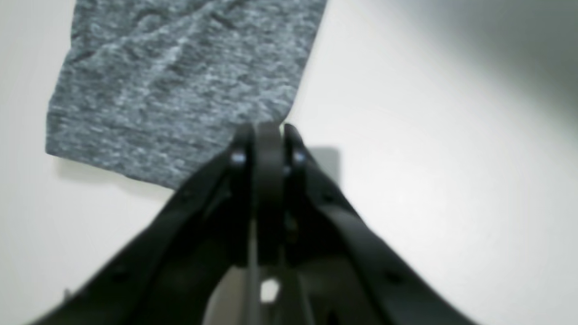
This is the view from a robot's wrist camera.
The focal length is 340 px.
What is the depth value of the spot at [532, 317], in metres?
0.117

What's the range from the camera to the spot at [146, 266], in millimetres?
61

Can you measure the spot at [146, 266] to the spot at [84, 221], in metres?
0.111

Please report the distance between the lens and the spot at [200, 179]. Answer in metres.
0.092

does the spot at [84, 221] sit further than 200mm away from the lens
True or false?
false

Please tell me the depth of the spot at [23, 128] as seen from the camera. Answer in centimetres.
15.4

